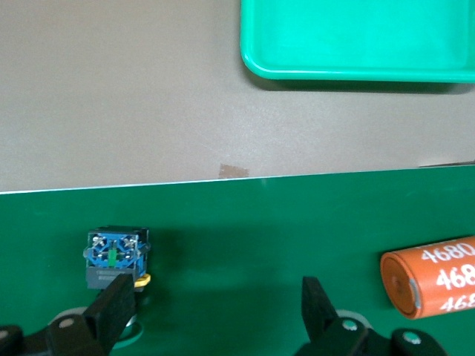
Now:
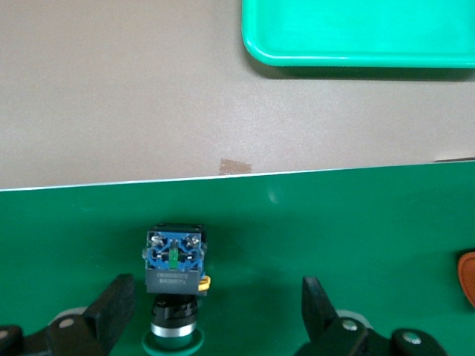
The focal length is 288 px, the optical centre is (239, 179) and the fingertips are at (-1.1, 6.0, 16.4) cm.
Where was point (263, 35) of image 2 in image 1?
[260, 50]
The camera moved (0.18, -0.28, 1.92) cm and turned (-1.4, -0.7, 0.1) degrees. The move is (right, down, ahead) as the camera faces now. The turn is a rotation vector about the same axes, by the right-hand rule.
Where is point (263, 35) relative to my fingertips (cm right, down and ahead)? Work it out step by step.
Same point in image 1: (260, 50)
Lens distortion: small
With the camera's turn undone = (260, 50) rotated by (1.4, 0.7, -0.1) degrees = (264, 41)
Shift in y = 41 - 35 = 6 px, too small to triangulate
Depth by eye ≈ 25.9 cm
Right of the camera ≈ 2.2 cm
Down from the camera ≈ -13.1 cm
Offset = (right, down, depth) - fingertips = (2.2, -13.1, 25.9) - (-1.1, 6.0, 16.4) = (3.3, -19.1, 9.5) cm
Between the fingers? no
